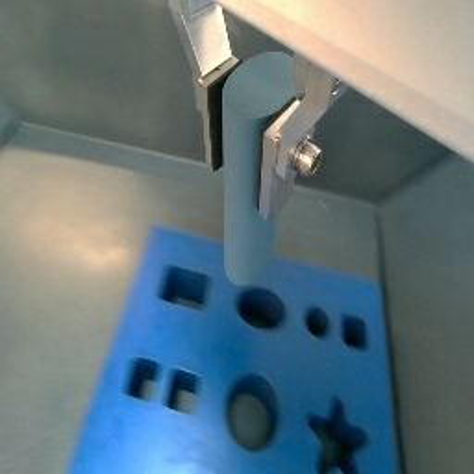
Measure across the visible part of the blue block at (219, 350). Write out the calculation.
Actual size ≈ 23.2 cm
Endpoints: (112, 350), (386, 350)
Apparent size = 386 − 112 = 274 px
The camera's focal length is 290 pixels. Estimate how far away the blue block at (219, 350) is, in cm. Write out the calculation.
Depth = focal length × actual size ÷ apparent size = 290 × 23.2 ÷ 274 = 24.6 cm
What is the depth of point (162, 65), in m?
0.340
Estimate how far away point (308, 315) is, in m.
0.268
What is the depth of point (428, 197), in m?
0.327
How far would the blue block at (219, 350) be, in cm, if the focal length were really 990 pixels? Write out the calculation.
Depth = focal length × actual size ÷ apparent size = 990 × 23.2 ÷ 274 = 83.8 cm
